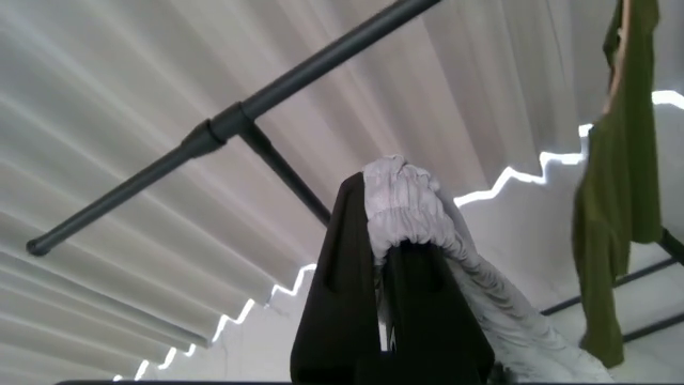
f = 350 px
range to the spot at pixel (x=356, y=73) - 3.5 feet.
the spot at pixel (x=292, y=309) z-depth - 5.5 feet.
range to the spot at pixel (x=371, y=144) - 4.2 feet.
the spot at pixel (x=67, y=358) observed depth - 5.5 feet.
